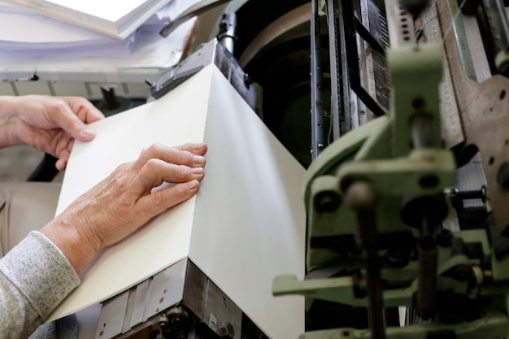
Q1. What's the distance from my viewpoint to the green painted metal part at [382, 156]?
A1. ~1.03 m

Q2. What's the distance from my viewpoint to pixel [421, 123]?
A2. ~0.99 m

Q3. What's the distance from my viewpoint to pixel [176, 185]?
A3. ~1.38 m

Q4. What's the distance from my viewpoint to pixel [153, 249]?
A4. ~1.35 m

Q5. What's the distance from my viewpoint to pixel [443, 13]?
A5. ~1.38 m

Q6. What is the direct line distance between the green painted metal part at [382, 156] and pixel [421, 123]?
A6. ~0.07 m

